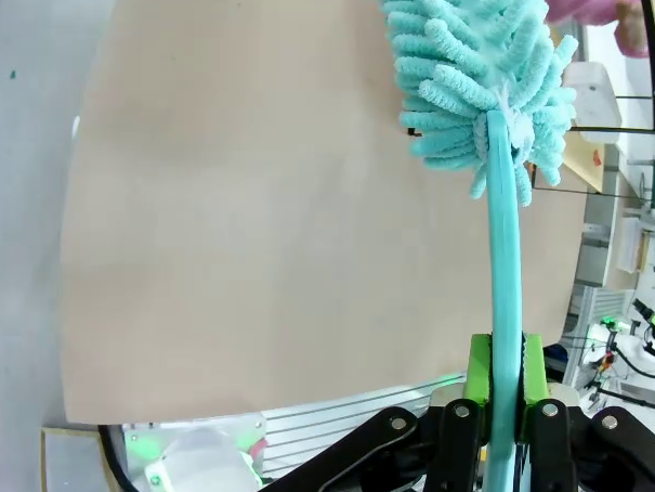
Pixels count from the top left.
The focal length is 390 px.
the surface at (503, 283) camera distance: 12 cm
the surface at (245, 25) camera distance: 39 cm
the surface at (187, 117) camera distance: 36 cm
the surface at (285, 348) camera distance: 50 cm
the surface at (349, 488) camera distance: 9 cm
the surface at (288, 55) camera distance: 44 cm
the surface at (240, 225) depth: 43 cm
